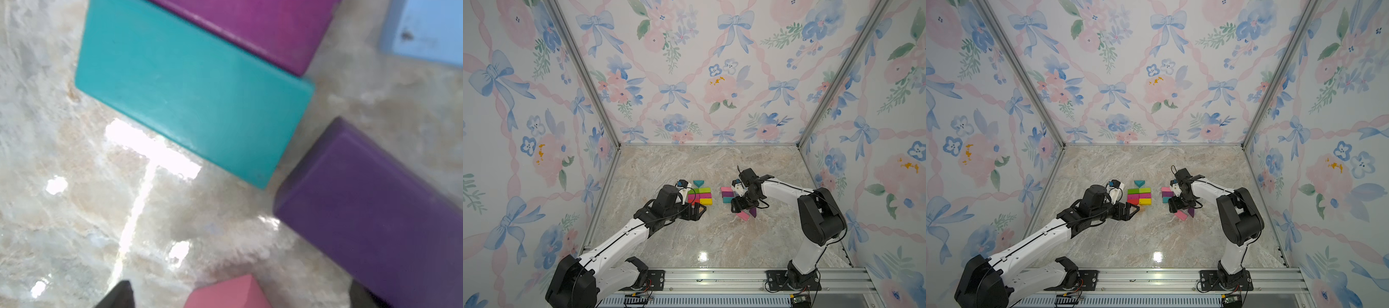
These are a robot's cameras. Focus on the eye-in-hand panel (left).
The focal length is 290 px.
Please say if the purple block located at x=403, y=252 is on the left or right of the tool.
right
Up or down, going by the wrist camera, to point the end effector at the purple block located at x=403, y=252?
up
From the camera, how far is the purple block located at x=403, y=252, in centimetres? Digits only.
7.3
